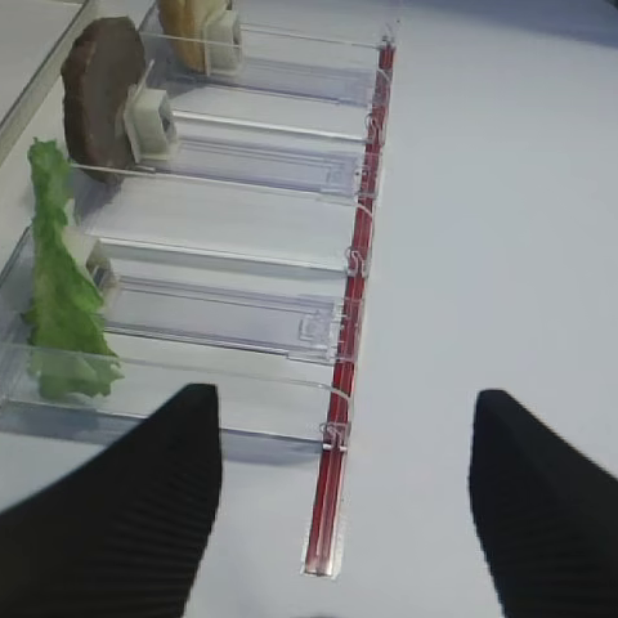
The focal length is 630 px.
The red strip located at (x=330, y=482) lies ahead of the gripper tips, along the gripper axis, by 13.0 centimetres.
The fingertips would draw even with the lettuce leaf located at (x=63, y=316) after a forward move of 13.6 centimetres.
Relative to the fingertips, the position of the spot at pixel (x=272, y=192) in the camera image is higher.
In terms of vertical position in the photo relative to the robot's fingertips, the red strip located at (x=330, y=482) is further down.
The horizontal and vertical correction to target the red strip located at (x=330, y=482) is 1.0 centimetres to the left and 11.9 centimetres down.
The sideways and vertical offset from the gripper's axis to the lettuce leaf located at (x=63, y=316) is 12.0 centimetres to the left and 3.9 centimetres down.
